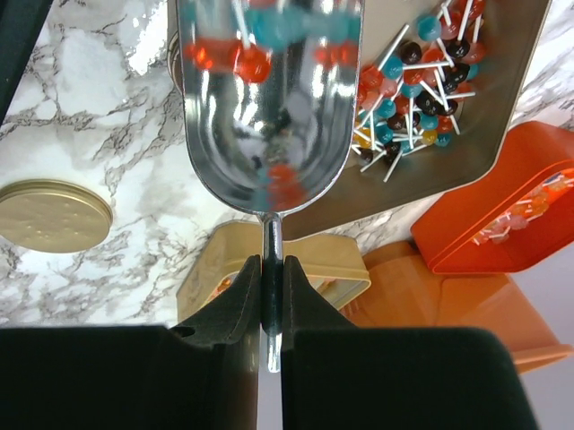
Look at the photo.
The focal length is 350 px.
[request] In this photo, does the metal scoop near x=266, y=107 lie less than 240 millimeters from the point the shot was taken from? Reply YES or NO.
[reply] YES
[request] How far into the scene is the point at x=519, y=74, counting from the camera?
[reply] Measured from the camera, the point at x=519, y=74 is 204 millimeters away.
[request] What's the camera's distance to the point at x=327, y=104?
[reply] The camera sees the point at x=327, y=104 at a depth of 118 millimeters.
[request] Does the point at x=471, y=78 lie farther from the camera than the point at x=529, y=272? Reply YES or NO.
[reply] NO
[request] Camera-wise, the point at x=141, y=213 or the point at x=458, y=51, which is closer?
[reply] The point at x=141, y=213 and the point at x=458, y=51 differ in depth, and the closer of them is the point at x=458, y=51.
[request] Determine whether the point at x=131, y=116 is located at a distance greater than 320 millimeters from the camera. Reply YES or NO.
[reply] NO
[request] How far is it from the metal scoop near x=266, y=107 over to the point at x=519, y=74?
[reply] The metal scoop near x=266, y=107 and the point at x=519, y=74 sit about 174 millimeters from each other.
